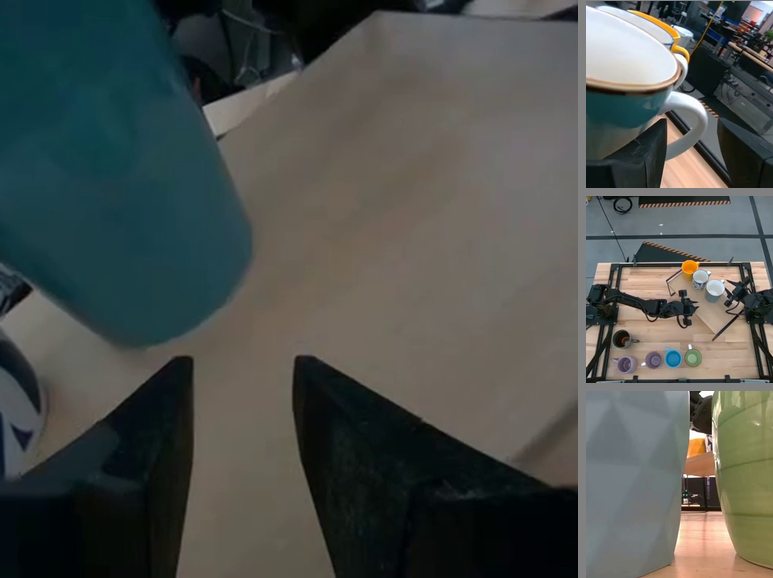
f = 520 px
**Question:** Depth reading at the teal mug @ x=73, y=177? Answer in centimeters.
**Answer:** Approximately 13 centimetres

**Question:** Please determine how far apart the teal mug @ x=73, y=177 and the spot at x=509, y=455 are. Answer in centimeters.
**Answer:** Approximately 12 centimetres

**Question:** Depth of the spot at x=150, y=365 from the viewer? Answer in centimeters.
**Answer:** Approximately 18 centimetres

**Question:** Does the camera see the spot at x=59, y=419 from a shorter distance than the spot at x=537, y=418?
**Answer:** No

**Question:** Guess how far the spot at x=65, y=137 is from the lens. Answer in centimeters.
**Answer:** Approximately 12 centimetres

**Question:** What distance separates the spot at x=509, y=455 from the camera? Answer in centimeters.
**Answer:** Approximately 12 centimetres

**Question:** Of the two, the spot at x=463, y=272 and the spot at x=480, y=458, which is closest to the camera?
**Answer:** The spot at x=480, y=458

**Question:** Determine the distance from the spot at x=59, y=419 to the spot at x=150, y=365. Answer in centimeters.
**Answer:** Approximately 4 centimetres

